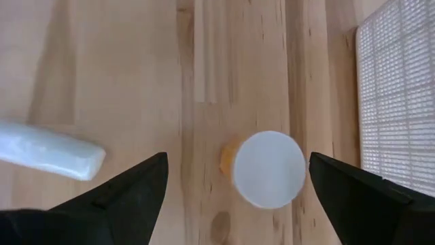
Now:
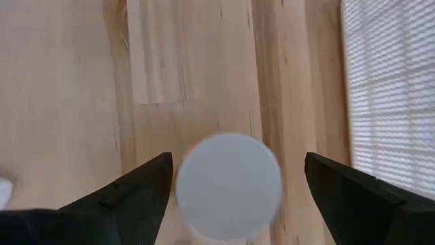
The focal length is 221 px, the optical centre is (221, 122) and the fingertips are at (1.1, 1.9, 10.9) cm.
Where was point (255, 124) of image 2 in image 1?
[284, 125]
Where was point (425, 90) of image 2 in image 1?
[419, 103]
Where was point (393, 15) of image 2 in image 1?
[396, 48]
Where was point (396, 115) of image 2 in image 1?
[397, 122]
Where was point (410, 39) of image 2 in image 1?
[408, 66]
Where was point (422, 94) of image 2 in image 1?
[417, 106]
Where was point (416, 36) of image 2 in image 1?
[412, 64]
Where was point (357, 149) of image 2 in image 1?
[366, 150]
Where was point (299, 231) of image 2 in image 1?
[316, 215]
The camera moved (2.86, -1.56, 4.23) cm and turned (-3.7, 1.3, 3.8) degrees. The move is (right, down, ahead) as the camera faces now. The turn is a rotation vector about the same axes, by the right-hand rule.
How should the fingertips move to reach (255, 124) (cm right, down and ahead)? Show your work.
Match in image 1: (284, 125)
Lens distortion: small
Corrected for the turn = (284, 125) rotated by (3.7, -1.3, -3.8) degrees = (278, 107)
Parallax in x = 278 - 255 = 23 px
Pixels from centre = 278 - 221 = 57 px
Depth = (focal length * move right - pixels from centre * move ahead) / parallax = (221 * 2.86 - 57 * 4.23) / 23 = (632.06 - 241.11) / 23 = 390.95 / 23 = 17.0 cm
Right of the camera = (x - centre x) * depth / focal length = (255 - 221) * 17.0 / 221 = 2.6 cm
Down from the camera = (y - centre y) * depth / focal length = (124 - 122) * 17.0 / 221 = 0.2 cm
From the fingertips = (right, down, depth) - fingertips = (2.6, 0.2, 17.0) - (1.1, 1.9, 10.9) = (1.5, -1.7, 6.1) cm
Between the fingers? no
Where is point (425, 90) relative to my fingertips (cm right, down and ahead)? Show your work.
Match in image 1: (419, 103)
Lens distortion: small, but the shift is too small to rely on once the turn is undone
Estimated depth: about 11.4 cm
Right of the camera: about 10.7 cm
Down from the camera: about -1.7 cm
From the fingertips = (right, down, depth) - fingertips = (10.7, -1.7, 11.4) - (1.1, 1.9, 10.9) = (9.6, -3.6, 0.5) cm
Between the fingers? no
